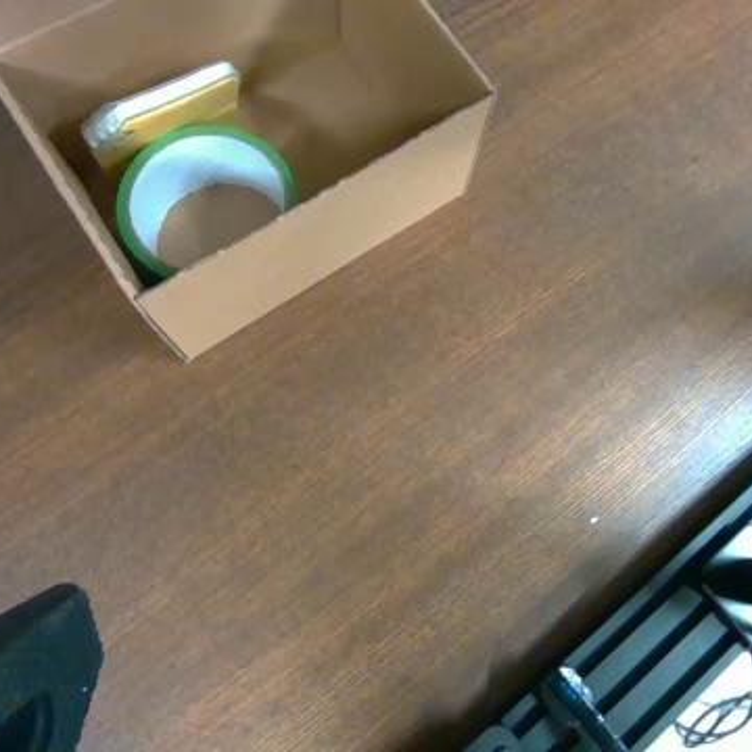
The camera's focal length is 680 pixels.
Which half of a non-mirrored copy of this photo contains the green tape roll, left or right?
left
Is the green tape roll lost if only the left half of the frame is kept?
no
